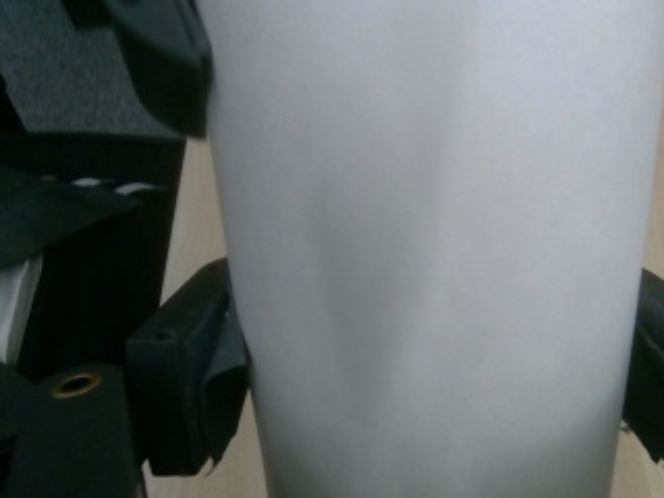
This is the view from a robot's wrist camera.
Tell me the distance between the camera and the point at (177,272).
7.3in
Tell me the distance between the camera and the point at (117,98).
36.6in
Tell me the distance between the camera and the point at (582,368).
2.4in
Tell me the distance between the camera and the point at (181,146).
16.0in
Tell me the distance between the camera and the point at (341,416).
2.5in
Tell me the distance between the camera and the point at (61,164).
15.4in
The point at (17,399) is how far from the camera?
9.2in
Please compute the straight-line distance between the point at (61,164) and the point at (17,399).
8.7in
